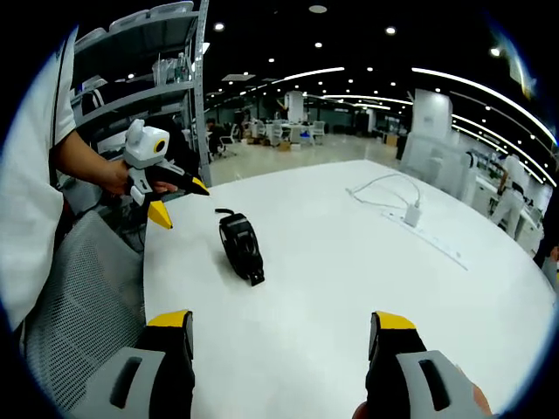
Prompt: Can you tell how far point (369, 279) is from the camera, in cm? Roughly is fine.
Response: 27 cm.

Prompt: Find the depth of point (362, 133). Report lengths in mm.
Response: 4871 mm.

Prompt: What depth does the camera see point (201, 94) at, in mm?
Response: 724 mm.

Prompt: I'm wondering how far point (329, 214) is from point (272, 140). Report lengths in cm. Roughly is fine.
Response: 375 cm.

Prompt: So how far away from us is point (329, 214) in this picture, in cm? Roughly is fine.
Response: 45 cm.

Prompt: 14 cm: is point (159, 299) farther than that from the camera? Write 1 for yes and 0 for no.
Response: 1

